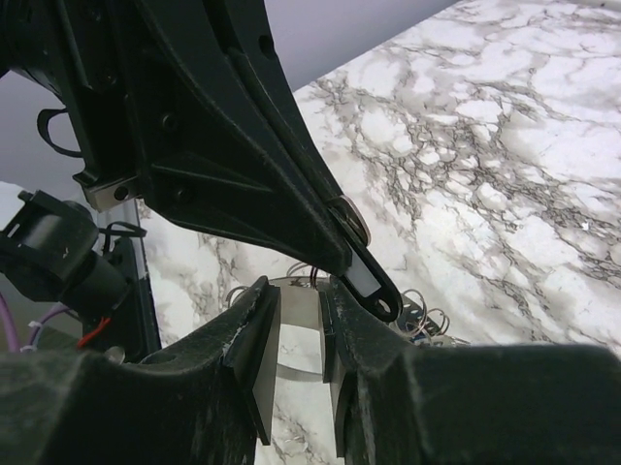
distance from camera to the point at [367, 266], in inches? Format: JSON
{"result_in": 5.1}
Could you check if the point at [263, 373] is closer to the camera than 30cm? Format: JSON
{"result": true}
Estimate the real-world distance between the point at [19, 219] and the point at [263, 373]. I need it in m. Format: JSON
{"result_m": 0.334}
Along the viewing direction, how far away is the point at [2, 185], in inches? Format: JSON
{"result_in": 13.6}
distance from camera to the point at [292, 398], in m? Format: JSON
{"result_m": 0.315}
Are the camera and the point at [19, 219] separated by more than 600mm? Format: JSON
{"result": false}
